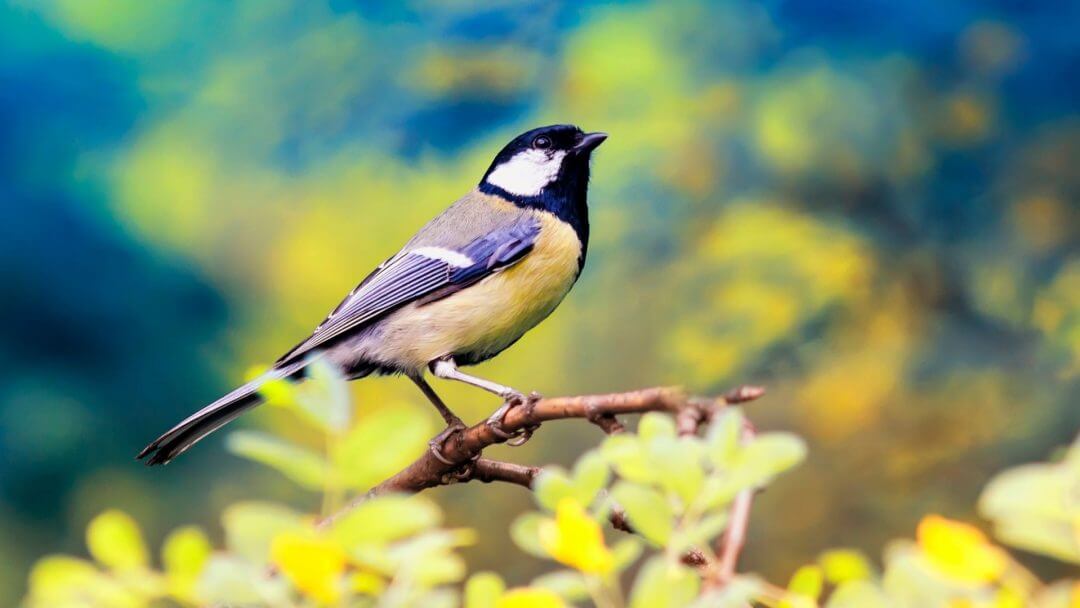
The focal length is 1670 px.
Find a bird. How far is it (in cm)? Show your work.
Location: (448, 289)
Edges: (150, 464), (604, 137)
Span in the image = √((604 − 150)² + (464 − 137)²) = 560 px
Actual span ≈ 15.0 cm
Depth = focal length × actual span ÷ span in the image = 1670 × 15.0 ÷ 560 = 44.7 cm
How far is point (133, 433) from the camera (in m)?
0.55
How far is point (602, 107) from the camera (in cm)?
55.9
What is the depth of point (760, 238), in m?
0.56
